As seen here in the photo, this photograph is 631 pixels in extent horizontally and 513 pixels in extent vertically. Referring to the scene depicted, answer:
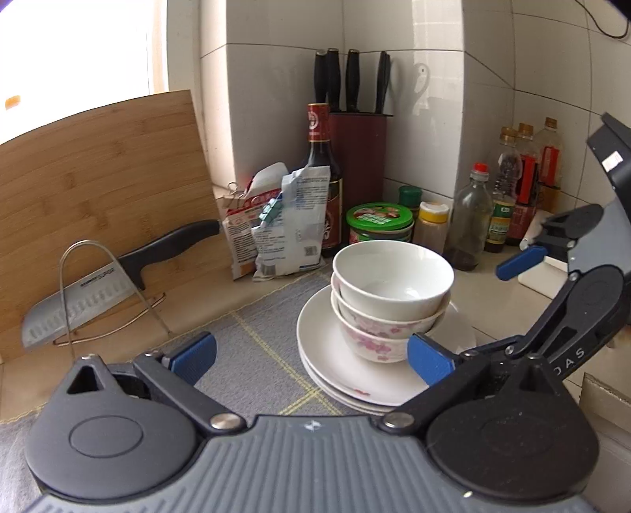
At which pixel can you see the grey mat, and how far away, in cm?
[252,347], 31.5 cm

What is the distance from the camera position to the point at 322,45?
0.429 meters

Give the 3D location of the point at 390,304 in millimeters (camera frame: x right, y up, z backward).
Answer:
(57, -28, -210)

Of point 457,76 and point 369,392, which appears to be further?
point 457,76

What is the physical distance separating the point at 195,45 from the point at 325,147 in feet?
1.000

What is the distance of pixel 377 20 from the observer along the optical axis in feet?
1.252

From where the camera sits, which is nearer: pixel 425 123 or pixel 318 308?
pixel 318 308

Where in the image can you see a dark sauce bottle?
[335,209]

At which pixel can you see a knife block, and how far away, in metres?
(361, 154), 0.445 metres

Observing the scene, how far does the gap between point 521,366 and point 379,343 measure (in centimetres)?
15.7

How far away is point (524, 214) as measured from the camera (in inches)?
18.32

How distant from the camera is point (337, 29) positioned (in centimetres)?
43.0

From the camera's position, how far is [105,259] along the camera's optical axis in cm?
26.8

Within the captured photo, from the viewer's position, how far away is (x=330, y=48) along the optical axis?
0.402m

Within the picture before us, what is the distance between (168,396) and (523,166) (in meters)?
0.609

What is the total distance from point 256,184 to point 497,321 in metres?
0.399

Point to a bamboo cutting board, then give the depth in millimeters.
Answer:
(99, 205), 267 millimeters

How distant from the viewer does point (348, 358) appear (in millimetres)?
279

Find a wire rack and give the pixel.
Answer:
(95, 292)

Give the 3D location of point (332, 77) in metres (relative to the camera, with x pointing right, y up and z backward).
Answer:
(0.034, 0.322, -0.430)

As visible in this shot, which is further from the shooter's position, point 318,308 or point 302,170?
point 302,170

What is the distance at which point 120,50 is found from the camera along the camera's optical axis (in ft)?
1.128
